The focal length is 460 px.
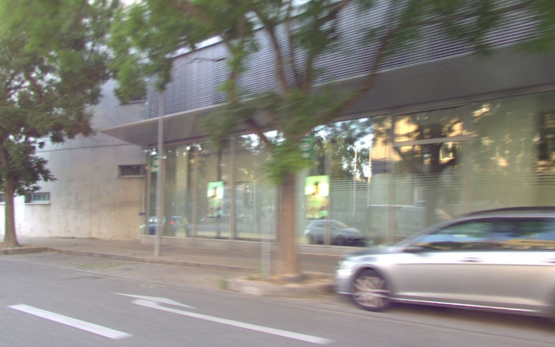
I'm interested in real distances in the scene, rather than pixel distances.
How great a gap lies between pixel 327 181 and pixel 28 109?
11.3 meters

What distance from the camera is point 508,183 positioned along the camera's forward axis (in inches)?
415

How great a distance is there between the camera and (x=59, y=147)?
843 inches

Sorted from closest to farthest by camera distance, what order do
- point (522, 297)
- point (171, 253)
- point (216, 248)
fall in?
point (522, 297), point (171, 253), point (216, 248)

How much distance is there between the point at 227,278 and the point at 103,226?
11.9 meters

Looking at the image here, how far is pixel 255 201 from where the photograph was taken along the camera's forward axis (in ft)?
55.6

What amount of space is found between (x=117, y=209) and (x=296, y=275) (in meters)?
13.2

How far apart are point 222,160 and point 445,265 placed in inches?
476

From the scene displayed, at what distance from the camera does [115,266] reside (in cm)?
1260

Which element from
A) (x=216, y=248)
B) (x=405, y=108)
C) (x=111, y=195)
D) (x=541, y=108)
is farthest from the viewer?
(x=111, y=195)

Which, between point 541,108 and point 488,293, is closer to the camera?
point 488,293

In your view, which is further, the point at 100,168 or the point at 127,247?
the point at 100,168

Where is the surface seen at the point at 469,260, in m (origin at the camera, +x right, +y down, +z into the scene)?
(2.44, 1.10, 6.09)

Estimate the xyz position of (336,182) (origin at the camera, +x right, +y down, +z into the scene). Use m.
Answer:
(1.61, 0.27, 12.98)

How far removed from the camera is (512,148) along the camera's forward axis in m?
10.8

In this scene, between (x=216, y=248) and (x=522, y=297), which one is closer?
(x=522, y=297)

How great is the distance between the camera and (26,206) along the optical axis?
22.4 metres

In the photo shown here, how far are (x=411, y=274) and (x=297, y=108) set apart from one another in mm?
3373

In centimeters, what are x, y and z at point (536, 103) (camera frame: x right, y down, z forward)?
(555, -144, 1064)

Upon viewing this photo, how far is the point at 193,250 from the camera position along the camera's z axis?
15.7 m

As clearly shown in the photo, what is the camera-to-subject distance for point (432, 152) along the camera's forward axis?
14407 millimetres

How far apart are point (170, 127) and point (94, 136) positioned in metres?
4.84

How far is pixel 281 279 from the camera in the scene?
8613 mm
